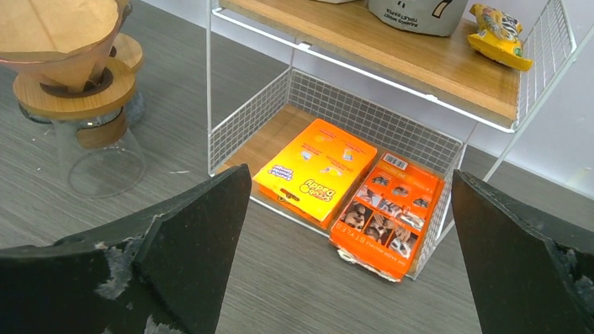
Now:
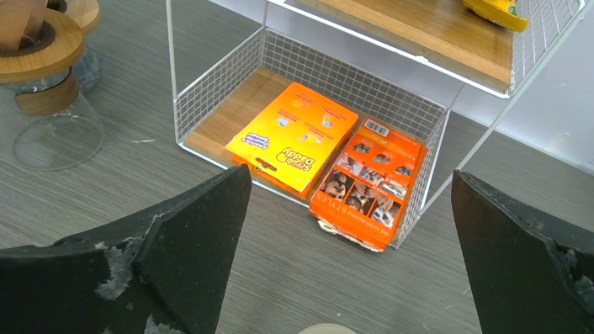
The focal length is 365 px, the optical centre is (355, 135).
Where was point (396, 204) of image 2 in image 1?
[413, 235]
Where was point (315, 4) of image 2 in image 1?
[335, 50]
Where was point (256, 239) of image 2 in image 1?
[278, 266]
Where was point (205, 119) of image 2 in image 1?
[235, 152]
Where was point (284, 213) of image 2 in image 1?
[306, 242]
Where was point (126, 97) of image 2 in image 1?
[166, 132]
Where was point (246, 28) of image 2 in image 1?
[276, 69]
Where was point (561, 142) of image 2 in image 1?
[583, 177]
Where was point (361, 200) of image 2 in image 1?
[379, 231]
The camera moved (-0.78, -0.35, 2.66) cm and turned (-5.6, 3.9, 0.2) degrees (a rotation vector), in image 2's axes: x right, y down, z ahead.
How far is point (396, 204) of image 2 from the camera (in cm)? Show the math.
Same point in image 1: (413, 235)
Lens distortion: small
Corrected for the turn = (413, 235) rotated by (5.6, -3.9, -0.2) degrees = (387, 197)
Shift in x = 387 - 396 = -9 px, too small to triangulate
Depth ≈ 44.1 cm
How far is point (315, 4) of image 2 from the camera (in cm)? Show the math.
Same point in image 1: (335, 50)
Lens distortion: small
Corrected for the turn = (335, 50) rotated by (5.6, -3.9, -0.2) degrees = (309, 11)
Shift in y = 11 - 4 = 7 px, too small to triangulate
Depth ≈ 28.7 cm
